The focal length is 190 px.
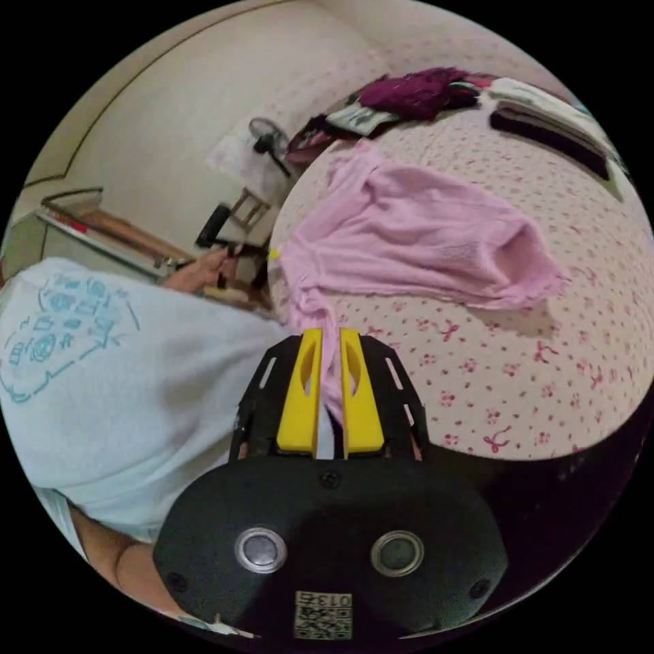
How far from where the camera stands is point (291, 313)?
16.46 inches

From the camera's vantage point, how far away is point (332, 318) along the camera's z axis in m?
0.342
